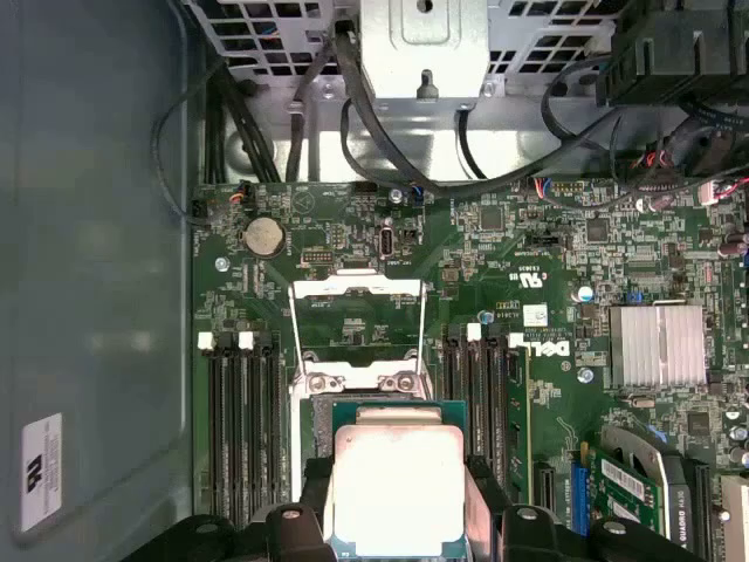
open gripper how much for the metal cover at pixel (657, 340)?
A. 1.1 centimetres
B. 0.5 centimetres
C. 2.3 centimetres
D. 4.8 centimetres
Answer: D. 4.8 centimetres
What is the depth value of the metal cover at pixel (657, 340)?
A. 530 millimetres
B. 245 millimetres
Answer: B. 245 millimetres
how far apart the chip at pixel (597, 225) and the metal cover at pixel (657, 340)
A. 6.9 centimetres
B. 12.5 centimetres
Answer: A. 6.9 centimetres
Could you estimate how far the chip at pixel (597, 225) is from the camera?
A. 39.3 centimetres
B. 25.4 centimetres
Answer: B. 25.4 centimetres
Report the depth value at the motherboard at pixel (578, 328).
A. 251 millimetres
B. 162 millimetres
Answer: A. 251 millimetres
